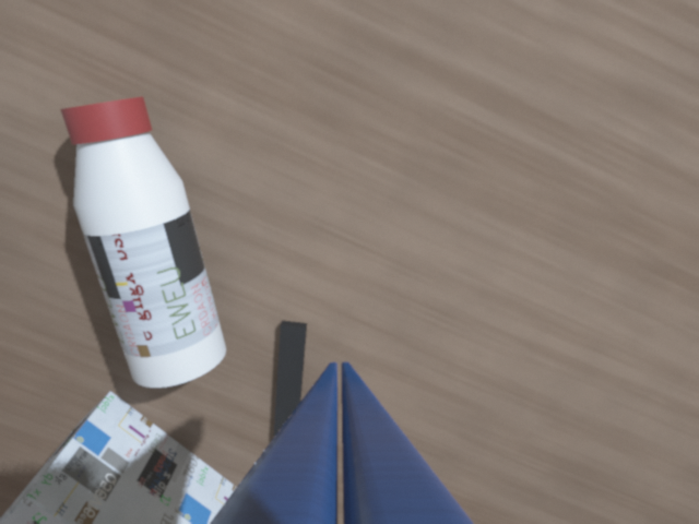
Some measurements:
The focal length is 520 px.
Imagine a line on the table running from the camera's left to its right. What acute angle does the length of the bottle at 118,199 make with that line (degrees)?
82°
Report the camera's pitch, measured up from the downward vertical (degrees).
21°
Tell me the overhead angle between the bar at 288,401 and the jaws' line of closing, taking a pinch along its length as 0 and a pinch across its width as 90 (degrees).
84°
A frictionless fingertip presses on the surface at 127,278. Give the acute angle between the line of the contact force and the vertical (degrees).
1°
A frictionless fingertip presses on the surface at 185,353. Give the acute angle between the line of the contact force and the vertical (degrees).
35°
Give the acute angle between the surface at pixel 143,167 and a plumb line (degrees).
35°
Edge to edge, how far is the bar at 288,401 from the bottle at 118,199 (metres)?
0.025 meters
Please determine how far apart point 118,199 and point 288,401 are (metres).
0.131 meters
